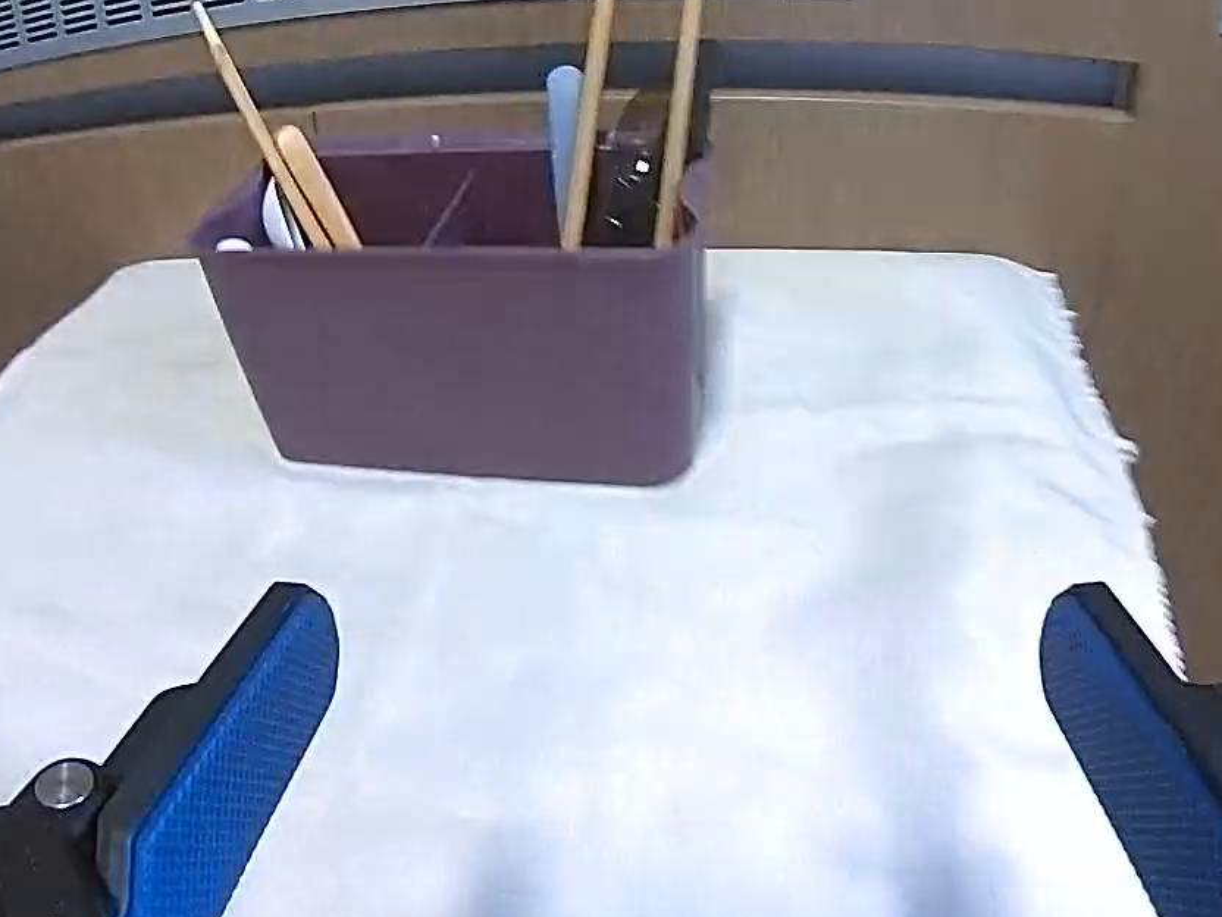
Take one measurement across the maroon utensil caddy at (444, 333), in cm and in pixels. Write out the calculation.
True size ≈ 13.1 cm
Endpoints: (436, 471), (456, 135)
Apparent size = √((456 - 436)² + (471 - 135)²) = 337 px
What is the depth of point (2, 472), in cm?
34.0
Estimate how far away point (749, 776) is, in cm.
23.1
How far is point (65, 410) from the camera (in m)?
0.379
